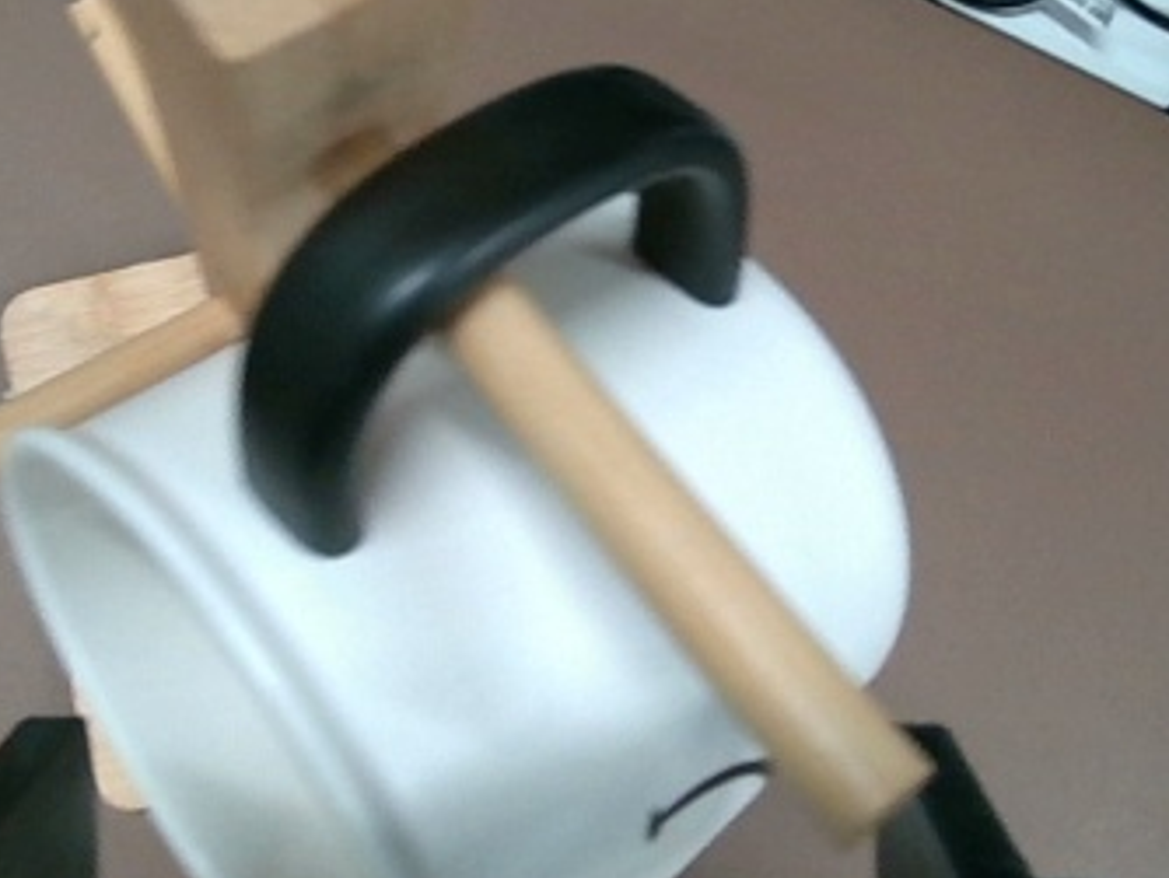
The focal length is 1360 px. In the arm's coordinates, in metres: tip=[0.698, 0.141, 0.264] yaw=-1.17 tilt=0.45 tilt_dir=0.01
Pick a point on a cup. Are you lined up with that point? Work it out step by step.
Cup: at (488, 659)
Going straight down, the gripper lands at: (486, 800)
Offset right in the picture ≈ -0.004 m
Offset up in the picture ≈ 0.015 m
Picture right, in the arm's axes = (cos(yaw), sin(yaw)) = (cos(-1.17), sin(-1.17)) = (0.390, -0.921)
Picture up, in the arm's axes = (-sin(yaw), cos(yaw)) = (0.921, 0.390)
Move = offset right * picture right + offset up * picture up = -0.004 * (0.390, -0.921) + 0.015 * (0.921, 0.390) = (0.012, 0.010) m
Goal = tip + move = (0.698, 0.141) + (0.012, 0.010) = (0.710, 0.151) m
Length of the move = sqrt(0.012^2 + 0.010^2) = 0.016 m
Lined up (within 0.02 m)? 0.016 < 0.02, so yes
